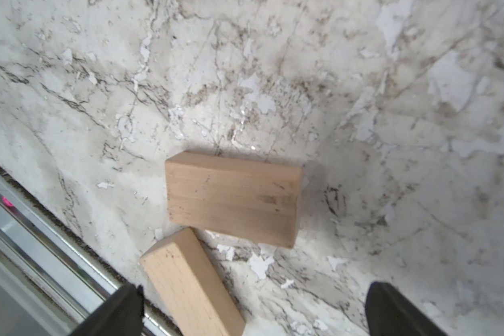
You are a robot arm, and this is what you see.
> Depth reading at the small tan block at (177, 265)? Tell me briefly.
It's 13.1 centimeters away.
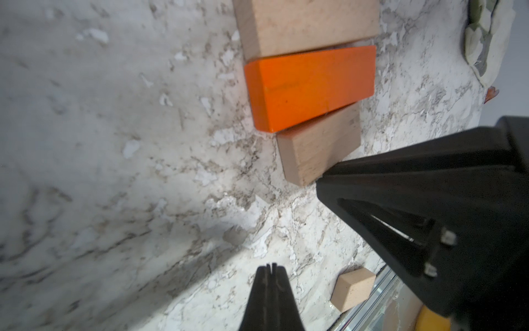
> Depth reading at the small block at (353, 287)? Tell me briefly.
It's 18.3 centimeters away.
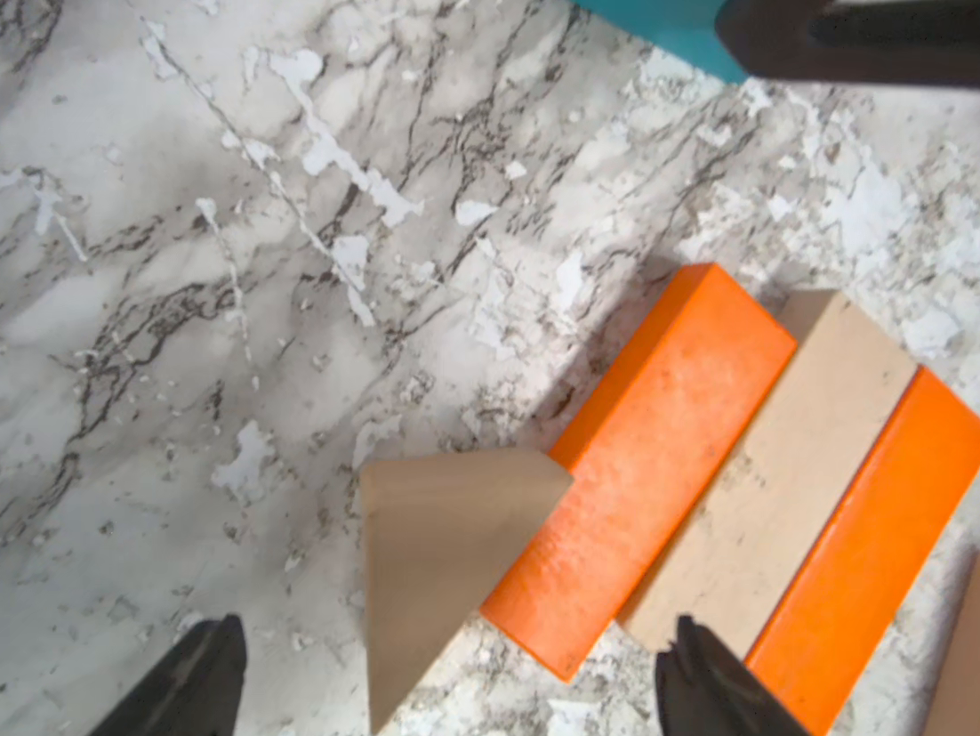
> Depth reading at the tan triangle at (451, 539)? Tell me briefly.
It's 11.0 centimeters away.
